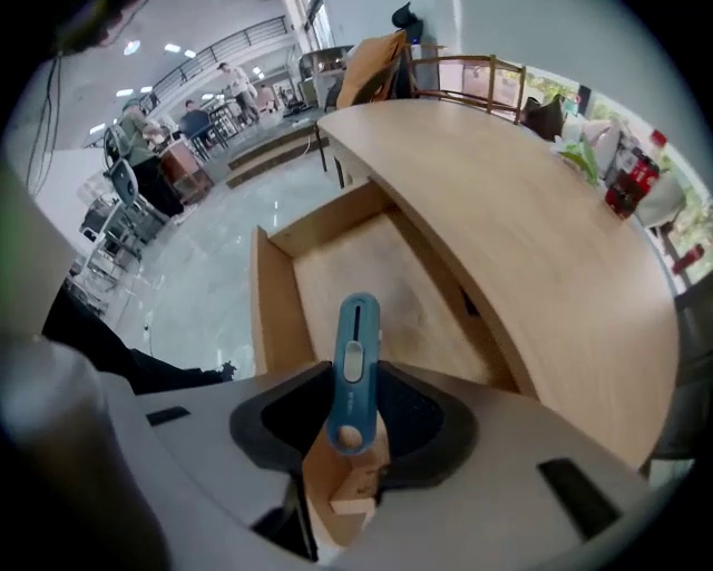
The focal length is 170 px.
<question>Point to the blue cutter, then give the depth in centimetres.</question>
<answer>354,358, 10 centimetres</answer>
<question>Report the depth value at the surface at 417,239. Roughly is fine. Answer in a sentence.</question>
<answer>From the lens, the surface at 417,239 is about 25 centimetres away.</answer>
